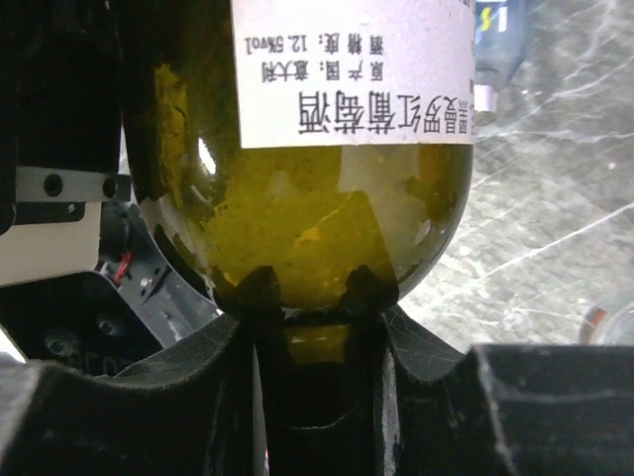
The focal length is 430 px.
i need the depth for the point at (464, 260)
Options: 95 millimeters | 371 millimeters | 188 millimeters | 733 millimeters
371 millimeters

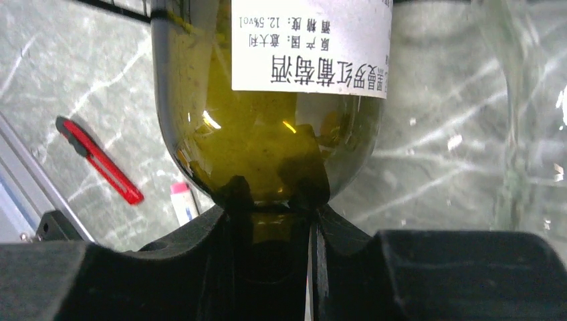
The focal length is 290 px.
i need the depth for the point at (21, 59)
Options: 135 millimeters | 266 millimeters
266 millimeters

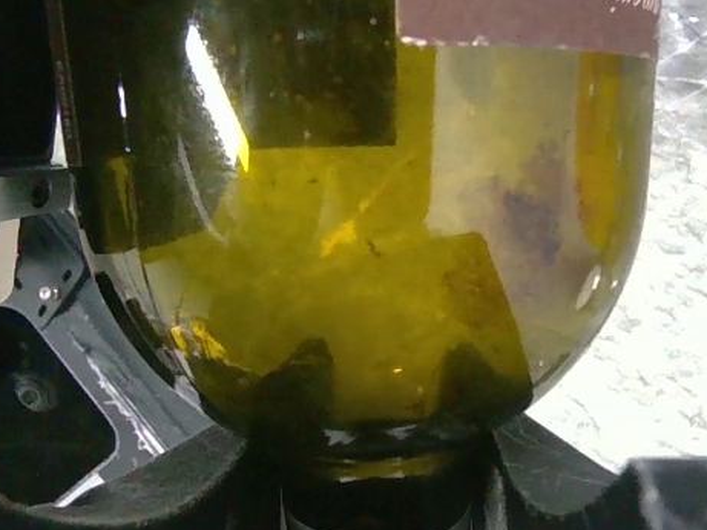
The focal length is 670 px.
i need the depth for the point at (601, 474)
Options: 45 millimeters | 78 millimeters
78 millimeters

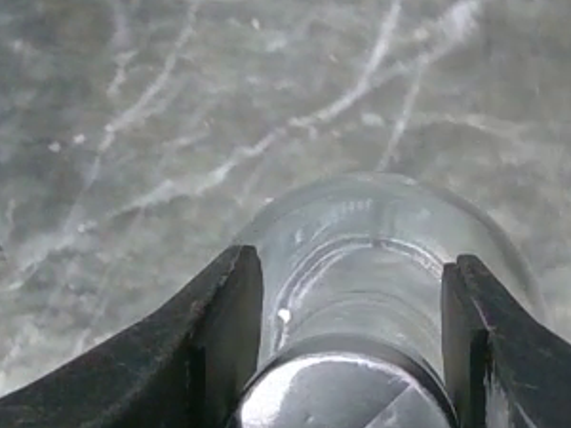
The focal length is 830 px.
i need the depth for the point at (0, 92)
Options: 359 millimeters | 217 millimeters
359 millimeters

